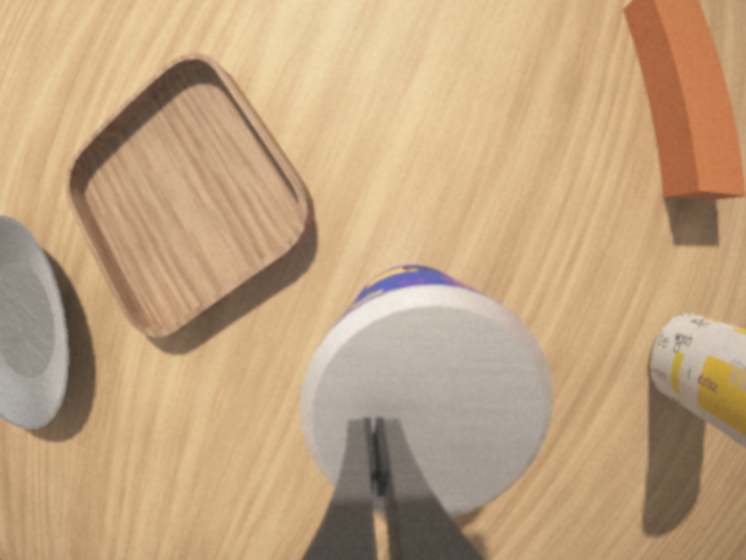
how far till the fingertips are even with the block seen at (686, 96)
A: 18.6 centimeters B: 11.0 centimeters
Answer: B
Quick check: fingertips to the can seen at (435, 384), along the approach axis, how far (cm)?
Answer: 0.8 centimeters
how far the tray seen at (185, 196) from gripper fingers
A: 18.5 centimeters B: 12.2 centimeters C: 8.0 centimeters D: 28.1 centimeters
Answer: A
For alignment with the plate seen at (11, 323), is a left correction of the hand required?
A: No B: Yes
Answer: B
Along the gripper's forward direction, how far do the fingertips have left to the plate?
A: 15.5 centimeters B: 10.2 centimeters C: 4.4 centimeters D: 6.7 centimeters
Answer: A
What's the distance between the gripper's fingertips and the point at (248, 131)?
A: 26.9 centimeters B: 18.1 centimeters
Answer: B
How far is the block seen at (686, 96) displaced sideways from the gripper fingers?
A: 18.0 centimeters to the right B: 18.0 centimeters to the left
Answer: A
